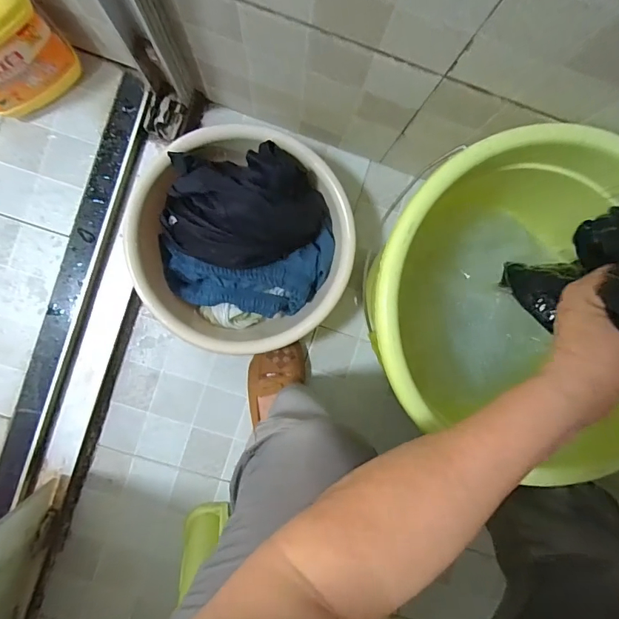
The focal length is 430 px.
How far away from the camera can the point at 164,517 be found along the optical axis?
2.396ft

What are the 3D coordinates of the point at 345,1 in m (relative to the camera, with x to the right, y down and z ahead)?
(0.033, -0.284, 0.396)

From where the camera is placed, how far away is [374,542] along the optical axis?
0.241 m

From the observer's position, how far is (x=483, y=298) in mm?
596

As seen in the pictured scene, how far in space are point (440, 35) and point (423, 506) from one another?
1.313 feet

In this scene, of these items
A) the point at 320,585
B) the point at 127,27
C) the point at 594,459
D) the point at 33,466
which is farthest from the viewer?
the point at 33,466

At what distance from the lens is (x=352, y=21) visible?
1.370 feet

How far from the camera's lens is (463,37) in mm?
388

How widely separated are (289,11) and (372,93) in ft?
0.466

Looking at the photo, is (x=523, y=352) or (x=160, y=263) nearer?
(x=523, y=352)

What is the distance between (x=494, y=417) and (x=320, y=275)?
420 millimetres

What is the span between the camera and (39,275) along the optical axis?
0.678 meters

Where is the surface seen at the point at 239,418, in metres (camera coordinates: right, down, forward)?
(-0.118, 0.184, 0.724)

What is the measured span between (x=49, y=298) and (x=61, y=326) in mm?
49

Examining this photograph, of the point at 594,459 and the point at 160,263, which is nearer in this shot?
the point at 594,459

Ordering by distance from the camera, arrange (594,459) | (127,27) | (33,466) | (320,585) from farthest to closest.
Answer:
(33,466) → (127,27) → (594,459) → (320,585)

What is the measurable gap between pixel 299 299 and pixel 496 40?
1.317 ft

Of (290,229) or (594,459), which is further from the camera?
(290,229)

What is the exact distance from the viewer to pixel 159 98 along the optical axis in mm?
664

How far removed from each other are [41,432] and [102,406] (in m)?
0.090

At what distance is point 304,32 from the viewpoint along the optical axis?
1.492ft

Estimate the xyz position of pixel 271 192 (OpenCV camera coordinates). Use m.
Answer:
(-0.051, -0.157, 0.580)

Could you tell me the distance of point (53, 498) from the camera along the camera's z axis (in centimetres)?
66.8
